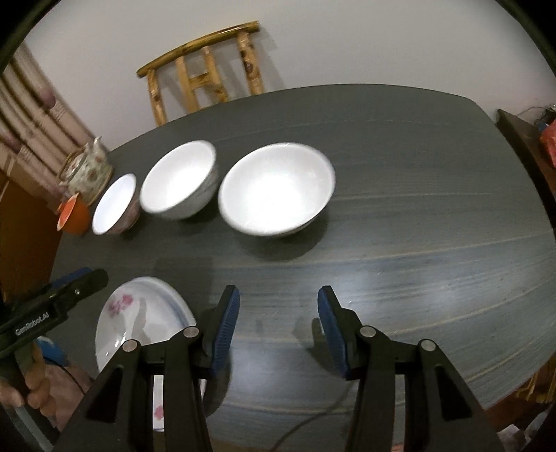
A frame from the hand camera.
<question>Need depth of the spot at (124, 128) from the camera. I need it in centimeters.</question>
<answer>Roughly 58.9 cm from the viewpoint.</answer>
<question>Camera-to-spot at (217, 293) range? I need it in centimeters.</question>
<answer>That's 20.5 cm.</answer>
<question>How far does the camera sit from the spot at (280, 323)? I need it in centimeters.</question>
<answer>Approximately 18.0 cm.</answer>
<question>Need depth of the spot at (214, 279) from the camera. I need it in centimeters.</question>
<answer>It's 21.3 cm away.</answer>
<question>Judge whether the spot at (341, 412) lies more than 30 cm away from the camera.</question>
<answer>No</answer>
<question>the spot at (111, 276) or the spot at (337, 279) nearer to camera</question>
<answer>Should be the spot at (337, 279).</answer>
